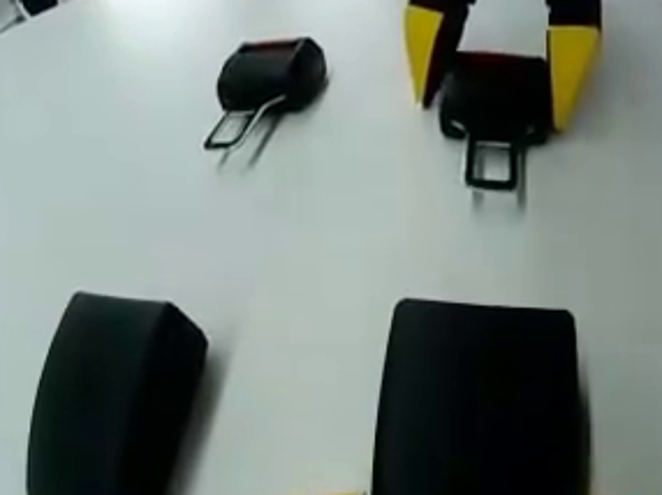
Question: What's the range from the camera to pixel [126, 287]? (in inches)
Answer: approximately 7.8 inches

Question: How far does pixel [126, 195] lie from the point of view of this shot? (in inches)
Answer: approximately 9.5 inches

Question: For this image, determine the depth of pixel [366, 287]. (in inches)
Answer: approximately 6.8 inches

Question: Need to know if pixel [538, 149] is further from the camera than pixel [373, 287].
Answer: yes

Question: What depth does the camera see pixel [471, 207] at? (in inches)
Answer: approximately 7.4 inches

Question: I want to know how far pixel [130, 109] is from the camera. (in inches)
Answer: approximately 12.0 inches

Question: distance pixel [126, 195] and pixel [130, 109]
(in inches)
Answer: approximately 3.7 inches

